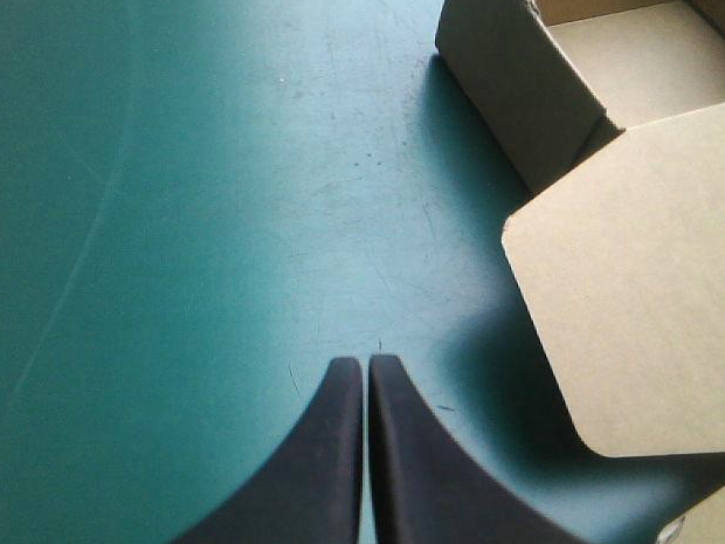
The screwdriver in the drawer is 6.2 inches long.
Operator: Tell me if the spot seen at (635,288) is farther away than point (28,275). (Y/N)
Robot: N
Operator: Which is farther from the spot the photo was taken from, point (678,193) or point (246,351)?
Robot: Point (246,351)
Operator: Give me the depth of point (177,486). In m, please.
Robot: 0.294 m
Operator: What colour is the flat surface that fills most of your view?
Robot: Teal green
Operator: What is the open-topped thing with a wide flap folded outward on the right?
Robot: A cardboard box
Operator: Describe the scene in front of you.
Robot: You are looking down at a smooth, lightly scratched teal surface with light reflecting off it. An open cardboard box with its flaps out sits on the right, partly cut off by the edge of the view. Two dark gripper fingers reach in from the bottom, with nothing held between them.
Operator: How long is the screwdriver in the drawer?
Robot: 6.2 inches
